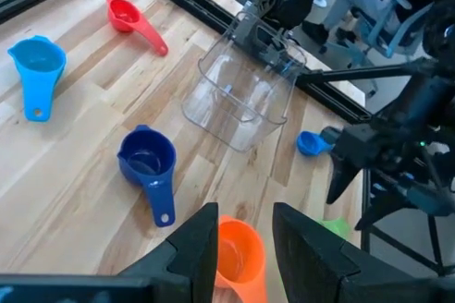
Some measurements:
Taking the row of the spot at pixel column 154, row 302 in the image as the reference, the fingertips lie above it.
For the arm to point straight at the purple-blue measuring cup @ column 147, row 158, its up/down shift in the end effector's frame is 89 mm down.
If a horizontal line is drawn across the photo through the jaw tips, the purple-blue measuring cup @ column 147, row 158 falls above it.
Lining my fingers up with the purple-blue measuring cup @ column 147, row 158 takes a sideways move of 124 mm to the left.
